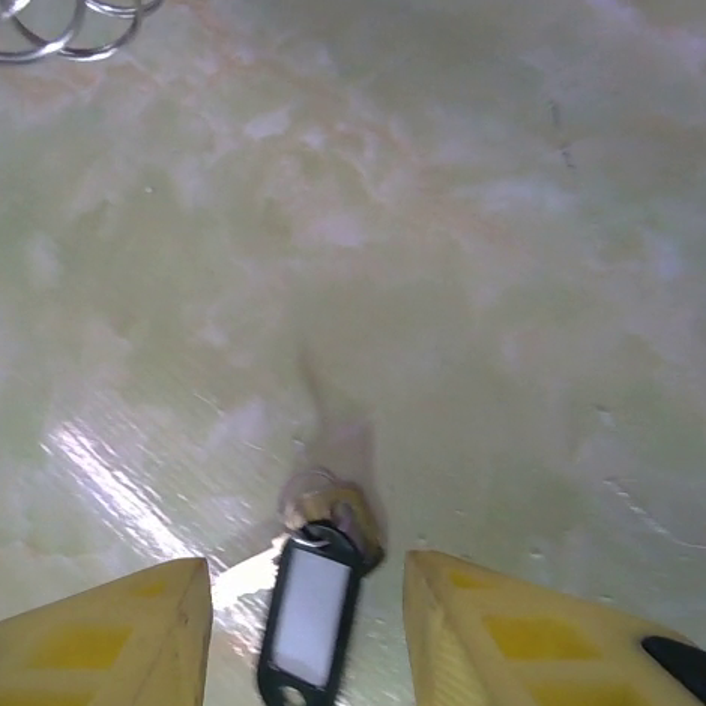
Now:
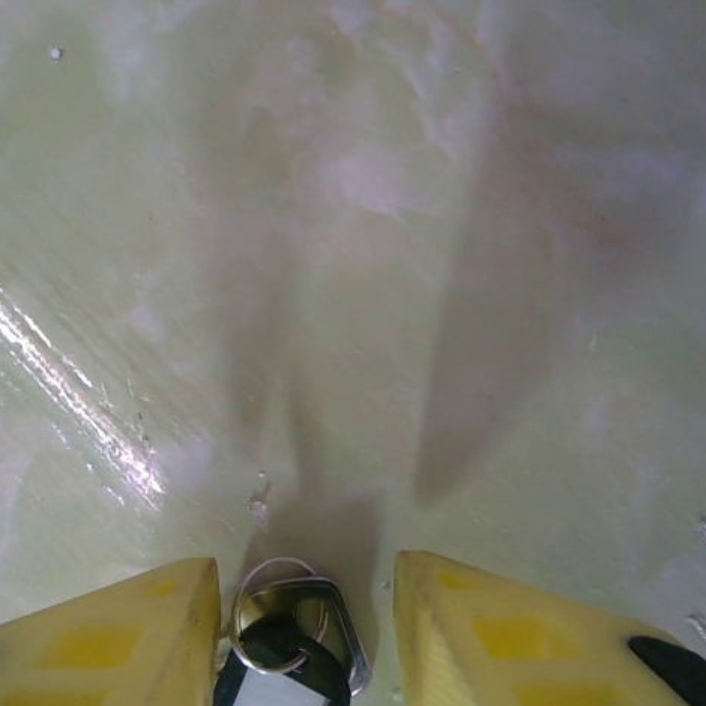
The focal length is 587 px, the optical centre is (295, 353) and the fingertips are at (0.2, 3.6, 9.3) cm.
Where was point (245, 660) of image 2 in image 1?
[294, 544]
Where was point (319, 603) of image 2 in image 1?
[341, 502]
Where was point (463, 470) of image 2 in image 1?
[428, 400]
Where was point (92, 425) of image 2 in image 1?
[185, 407]
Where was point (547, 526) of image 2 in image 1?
[492, 429]
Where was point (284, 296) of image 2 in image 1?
[297, 306]
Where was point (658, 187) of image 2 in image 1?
[520, 200]
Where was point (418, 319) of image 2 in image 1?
[382, 306]
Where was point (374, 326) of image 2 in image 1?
[356, 316]
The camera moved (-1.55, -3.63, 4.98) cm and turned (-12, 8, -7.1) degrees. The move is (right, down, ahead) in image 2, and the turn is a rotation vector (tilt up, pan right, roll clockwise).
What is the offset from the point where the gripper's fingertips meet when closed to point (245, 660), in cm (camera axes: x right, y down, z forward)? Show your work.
Same point in image 1: (294, 544)
Lens distortion: small
Without the rotation = (294, 544) rotated by (12, -8, 7.1) degrees = (198, 410)
Disparity in y = 410 − 660 = -250 px
Pixels from centre = 410 − 353 = 57 px
Depth = (focal length × move down − pixels from centre × move ahead) ÷ disparity = (587 × (-3.63) − 57 × 4.98) ÷ (-250) = (-2130.81 − 283.86) ÷ (-250) = -2414.67 ÷ (-250) = 9.7 cm
Right of the camera = (x − centre x) × depth ÷ focal length = (245 − 295) × 9.7 ÷ 587 = -0.8 cm
Down from the camera = (y − centre y) × depth ÷ focal length = (660 − 353) × 9.7 ÷ 587 = 5.1 cm
From the fingertips = (right, down, depth) − fingertips = (-0.8, 5.1, 9.7) − (0.2, 3.6, 9.3) = (-1.0, 1.5, 0.4) cm
Between the fingers? maybe
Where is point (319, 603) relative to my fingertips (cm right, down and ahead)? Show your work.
Same point in image 1: (341, 502)
Lens distortion: small
Without the rotation = (341, 502) rotated by (12, -8, 7.1) degrees = (248, 376)
Disparity in y = 376 − 603 = -227 px
Pixels from centre = 376 − 353 = 23 px
Depth = (focal length × move down − pixels from centre × move ahead) ÷ disparity = (587 × (-3.63) − 23 × 4.98) ÷ (-227) = (-2130.81 − 114.54) ÷ (-227) = -2245.35 ÷ (-227) = 9.9 cm
Right of the camera = (x − centre x) × depth ÷ focal length = (319 − 295) × 9.9 ÷ 587 = 0.4 cm
Down from the camera = (y − centre y) × depth ÷ focal length = (603 − 353) × 9.9 ÷ 587 = 4.2 cm
From the fingertips = (right, down, depth) − fingertips = (0.4, 4.2, 9.9) − (0.2, 3.6, 9.3) = (0.2, 0.6, 0.6) cm
Between the fingers? yes
